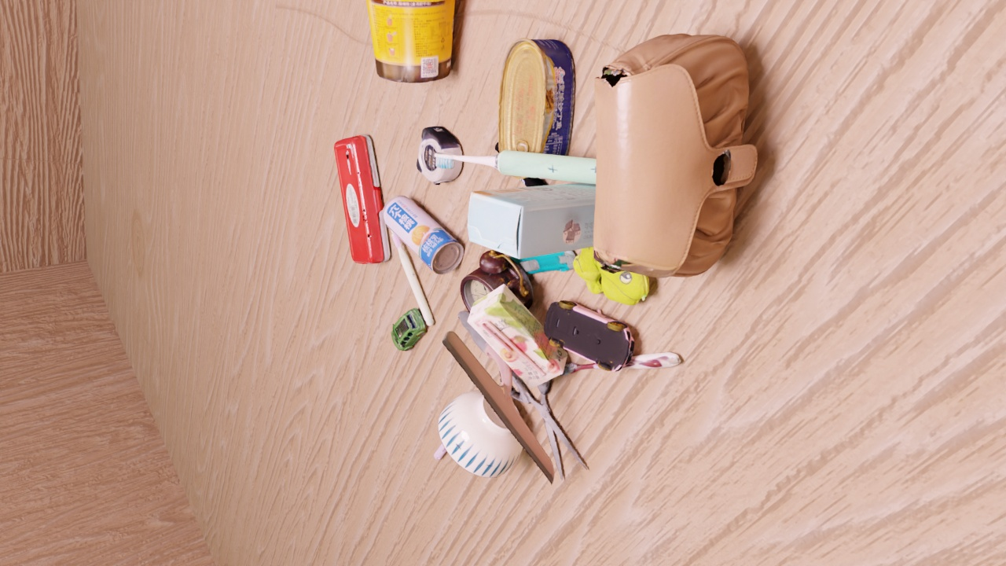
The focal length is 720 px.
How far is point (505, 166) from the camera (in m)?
0.746
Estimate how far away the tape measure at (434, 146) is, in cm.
95.7
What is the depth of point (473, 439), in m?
0.900
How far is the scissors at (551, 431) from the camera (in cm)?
91.6
